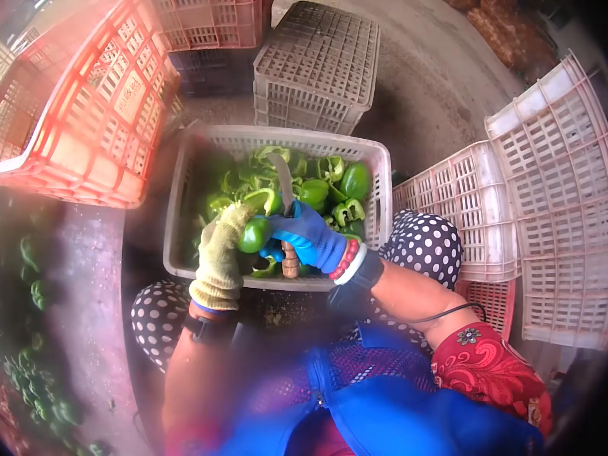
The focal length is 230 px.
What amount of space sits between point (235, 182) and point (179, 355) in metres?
0.408

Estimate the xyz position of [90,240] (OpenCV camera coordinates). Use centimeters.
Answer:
(-45.8, 3.8, 34.8)

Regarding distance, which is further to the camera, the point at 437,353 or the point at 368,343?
the point at 368,343

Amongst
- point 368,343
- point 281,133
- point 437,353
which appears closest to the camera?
point 437,353

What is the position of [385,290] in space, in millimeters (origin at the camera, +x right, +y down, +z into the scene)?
(116, 88, 309)

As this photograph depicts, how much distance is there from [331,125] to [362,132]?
0.930 ft

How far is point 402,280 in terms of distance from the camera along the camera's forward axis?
30.4cm

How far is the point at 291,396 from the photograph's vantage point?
22.4 cm

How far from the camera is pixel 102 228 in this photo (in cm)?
35.7

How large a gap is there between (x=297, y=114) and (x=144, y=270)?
65.6 cm

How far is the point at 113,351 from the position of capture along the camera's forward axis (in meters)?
0.329

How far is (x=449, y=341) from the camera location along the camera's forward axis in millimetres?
228

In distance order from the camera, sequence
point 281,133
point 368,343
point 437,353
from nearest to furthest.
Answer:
point 437,353
point 368,343
point 281,133

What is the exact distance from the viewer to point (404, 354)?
25.3 cm

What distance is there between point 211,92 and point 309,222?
0.802 metres

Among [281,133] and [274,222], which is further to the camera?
[281,133]

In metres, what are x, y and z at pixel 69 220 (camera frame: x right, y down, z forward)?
(-0.557, -0.006, 0.345)

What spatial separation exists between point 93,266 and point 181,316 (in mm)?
275

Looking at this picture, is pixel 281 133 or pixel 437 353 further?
pixel 281 133

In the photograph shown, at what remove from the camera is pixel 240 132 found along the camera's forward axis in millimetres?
499

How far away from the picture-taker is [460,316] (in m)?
0.263

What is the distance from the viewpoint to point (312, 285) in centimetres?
48.4

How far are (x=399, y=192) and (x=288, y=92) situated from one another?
46.5 centimetres
